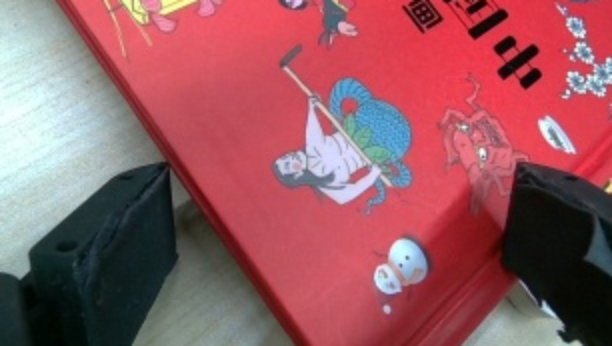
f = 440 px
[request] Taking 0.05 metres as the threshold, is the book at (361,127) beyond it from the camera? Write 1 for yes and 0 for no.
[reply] 1
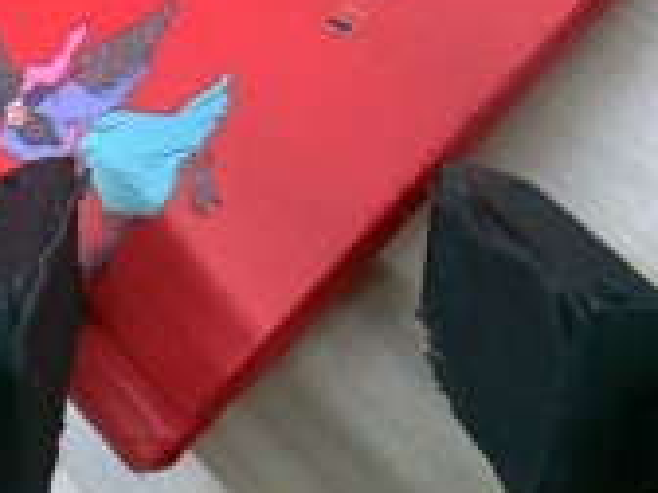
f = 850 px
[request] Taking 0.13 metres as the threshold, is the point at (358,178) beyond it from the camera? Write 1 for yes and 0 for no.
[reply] 0
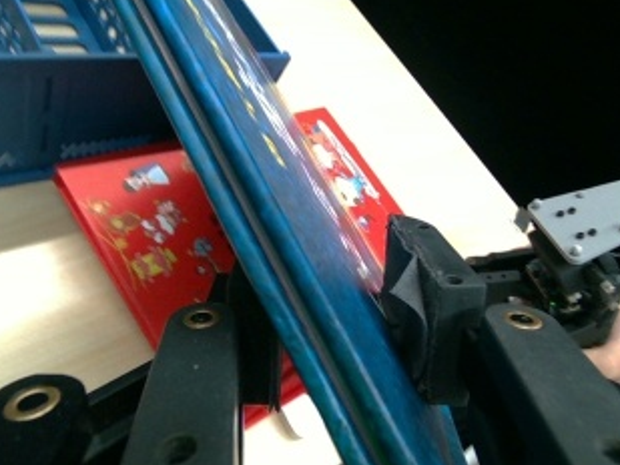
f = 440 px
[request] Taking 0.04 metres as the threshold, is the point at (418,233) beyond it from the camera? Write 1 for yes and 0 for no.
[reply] 1
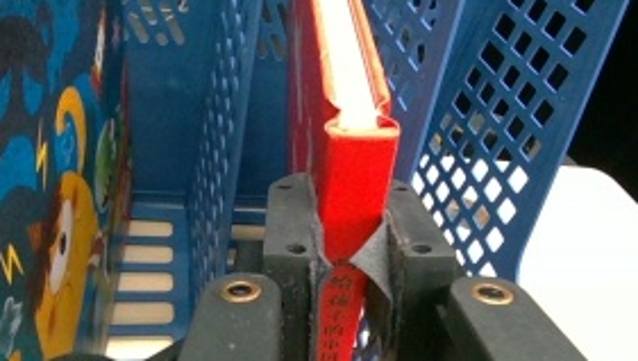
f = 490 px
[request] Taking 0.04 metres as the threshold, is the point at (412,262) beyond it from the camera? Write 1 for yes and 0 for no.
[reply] 1
